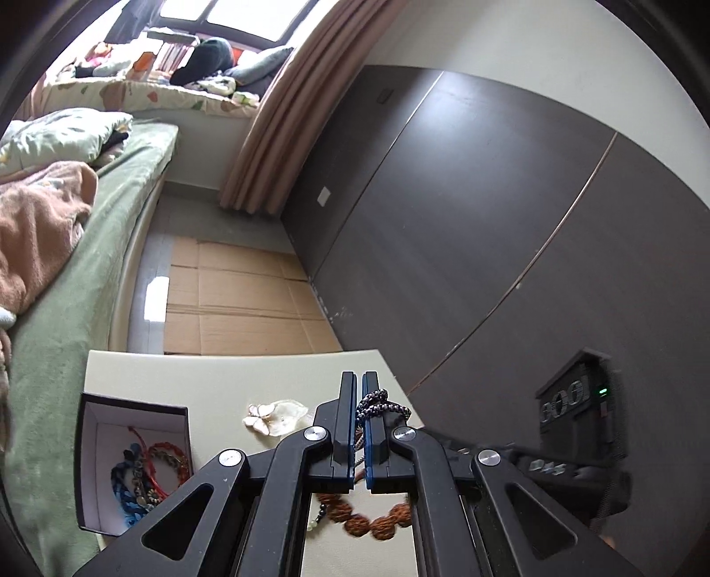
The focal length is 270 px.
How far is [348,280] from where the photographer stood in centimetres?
111.0

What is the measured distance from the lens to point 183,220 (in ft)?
3.814

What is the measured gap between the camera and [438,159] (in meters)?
0.791

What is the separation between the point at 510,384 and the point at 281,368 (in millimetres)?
557

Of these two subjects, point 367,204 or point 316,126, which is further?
point 316,126

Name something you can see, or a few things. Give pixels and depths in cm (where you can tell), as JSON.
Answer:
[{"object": "cream table", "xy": [213, 377], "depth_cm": 27.7}, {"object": "green bed", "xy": [66, 288]}, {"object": "open black box", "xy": [86, 461]}, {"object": "silver chain", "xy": [382, 406]}]

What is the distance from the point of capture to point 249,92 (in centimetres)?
113.6

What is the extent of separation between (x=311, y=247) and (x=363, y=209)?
1.314 ft

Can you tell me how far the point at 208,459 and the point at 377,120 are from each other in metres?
1.324

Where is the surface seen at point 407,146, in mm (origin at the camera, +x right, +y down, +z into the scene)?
(191, -622, 901)

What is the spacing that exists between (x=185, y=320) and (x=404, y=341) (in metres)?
0.743

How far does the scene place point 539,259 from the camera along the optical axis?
553 millimetres

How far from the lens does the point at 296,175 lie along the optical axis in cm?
150.1

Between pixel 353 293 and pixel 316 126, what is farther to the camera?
pixel 316 126

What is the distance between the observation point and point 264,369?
32.6cm

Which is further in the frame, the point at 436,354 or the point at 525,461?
the point at 436,354

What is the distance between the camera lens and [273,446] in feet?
0.840

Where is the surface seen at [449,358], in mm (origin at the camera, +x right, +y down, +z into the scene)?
(262, 141, 739)
